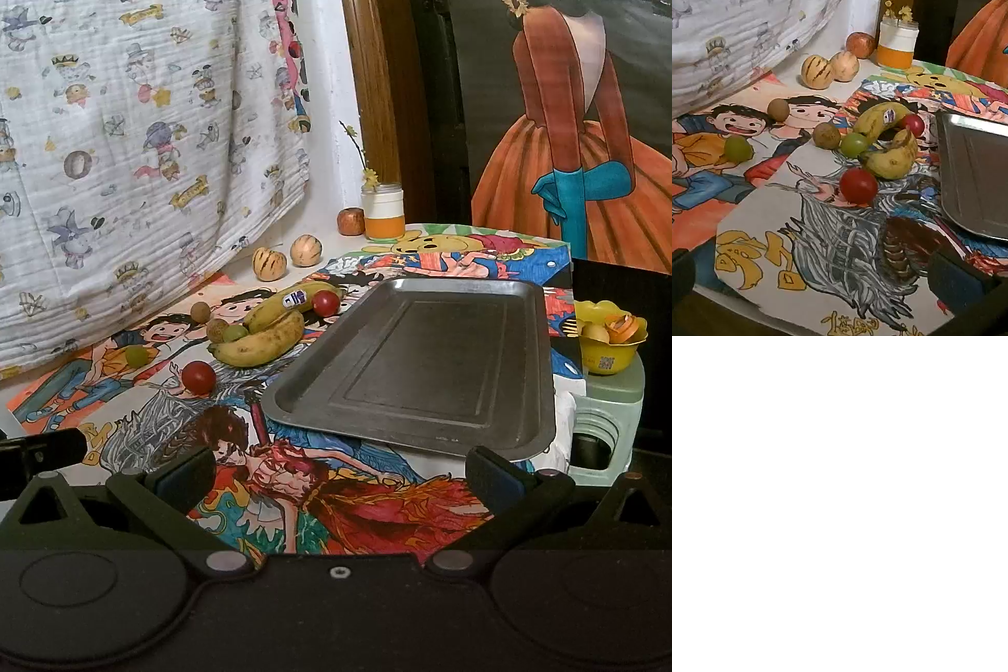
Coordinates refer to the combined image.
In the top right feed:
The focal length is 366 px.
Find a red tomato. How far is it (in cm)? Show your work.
Pixel: (859, 186)
Endpoints: (841, 178), (876, 196)
Size in pixels = √((876 - 841)² + (196 - 178)²) = 39 px
Real size ≈ 3.2 cm
Distance = focal length · real size / size in pixels = 366 · 3.2 / 39 = 30.0 cm
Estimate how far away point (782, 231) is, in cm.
24.8
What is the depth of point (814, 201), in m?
0.293
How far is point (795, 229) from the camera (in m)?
0.254
